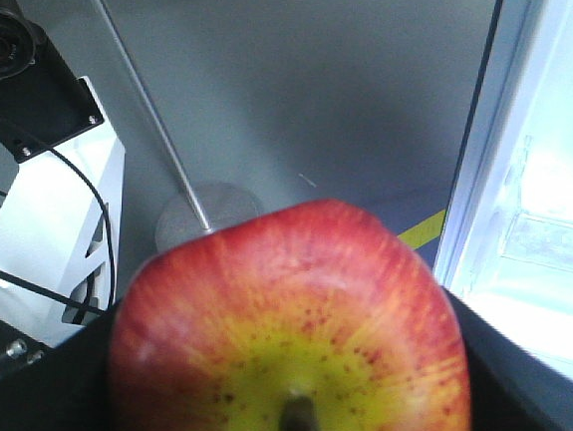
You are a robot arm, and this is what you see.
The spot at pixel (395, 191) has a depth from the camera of 1.3m.
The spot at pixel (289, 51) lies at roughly 1.6m from the camera.
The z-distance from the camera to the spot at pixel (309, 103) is 1.5m.
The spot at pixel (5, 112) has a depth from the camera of 0.4m.
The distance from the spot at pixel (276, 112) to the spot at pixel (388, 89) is 0.4m.
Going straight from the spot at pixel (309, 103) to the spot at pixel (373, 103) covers 0.2m.
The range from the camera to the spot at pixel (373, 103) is 1.5m.
